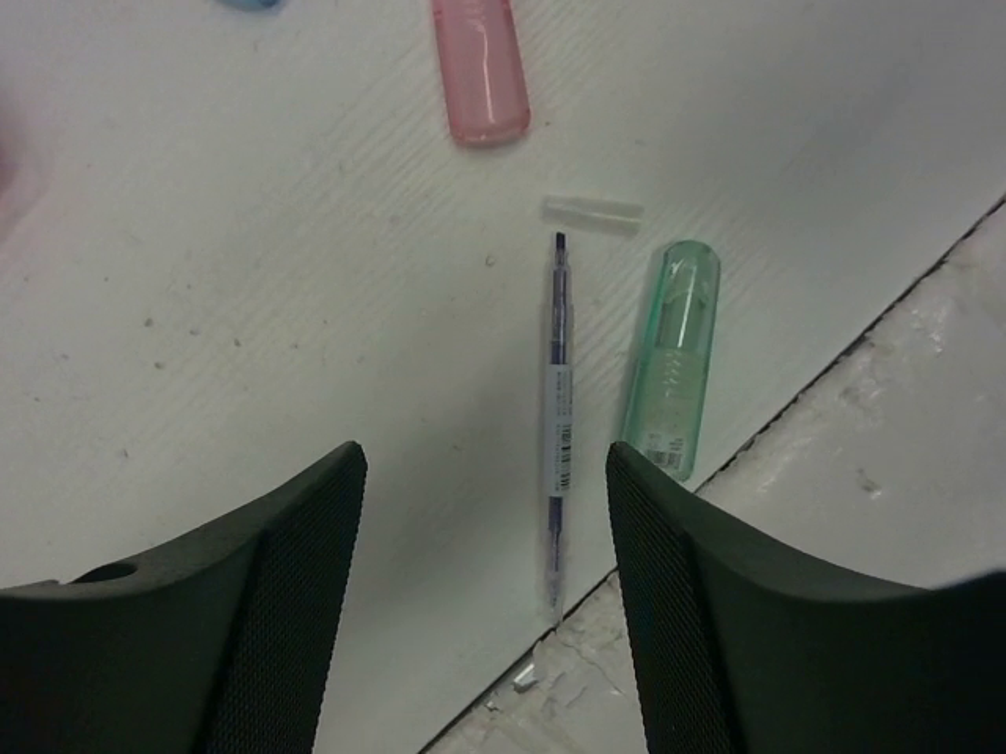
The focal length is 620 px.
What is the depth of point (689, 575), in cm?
8.2
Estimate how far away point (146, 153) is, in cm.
20.5
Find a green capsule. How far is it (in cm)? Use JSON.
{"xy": [671, 358], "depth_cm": 20.9}
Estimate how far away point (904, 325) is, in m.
0.216
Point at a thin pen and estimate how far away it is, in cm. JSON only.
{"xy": [557, 421], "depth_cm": 22.1}
